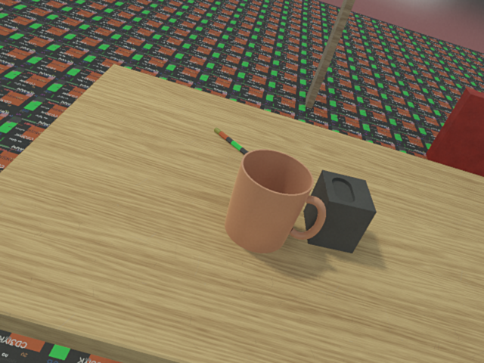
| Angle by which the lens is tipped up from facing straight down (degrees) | 55° |
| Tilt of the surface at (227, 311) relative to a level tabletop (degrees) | 0° |
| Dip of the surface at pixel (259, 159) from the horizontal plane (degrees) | 90° |
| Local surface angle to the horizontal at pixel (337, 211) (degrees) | 90° |
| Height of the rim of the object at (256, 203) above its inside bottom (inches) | 3.8 in |
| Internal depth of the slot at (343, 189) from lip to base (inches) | 0.2 in |
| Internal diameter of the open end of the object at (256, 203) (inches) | 3.5 in |
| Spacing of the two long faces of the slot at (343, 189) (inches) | 1.1 in |
